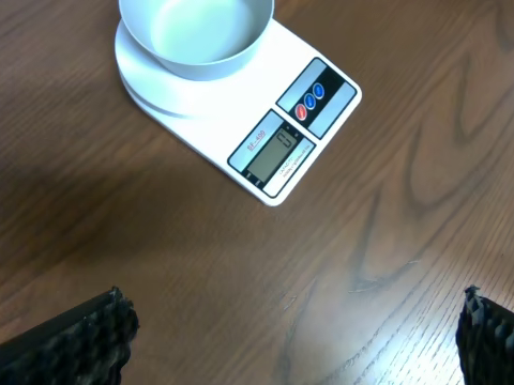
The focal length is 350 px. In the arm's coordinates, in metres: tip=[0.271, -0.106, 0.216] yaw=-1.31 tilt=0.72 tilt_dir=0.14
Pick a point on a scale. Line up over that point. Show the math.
Scale: at (259, 118)
Going straight down, the gripper lands at: (271, 293)
Error right in the picture: about -0.017 m
Error up in the picture: about 0.158 m
Picture right, in the arm's axes = (cos(yaw), sin(yaw)) = (cos(-1.31), sin(-1.31)) = (0.258, -0.966)
Picture up, in the arm's axes = (-sin(yaw), cos(yaw)) = (0.966, 0.258)
Move = error right * picture right + error up * picture up = -0.017 * (0.258, -0.966) + 0.158 * (0.966, 0.258) = (0.148, 0.057) m
Goal = tip + move = (0.271, -0.106) + (0.148, 0.057) = (0.419, -0.049) m
Length of the move = sqrt(0.148^2 + 0.057^2) = 0.159 m
Lined up to begin with (within 0.02 m)? 0.159 >= 0.02, so no
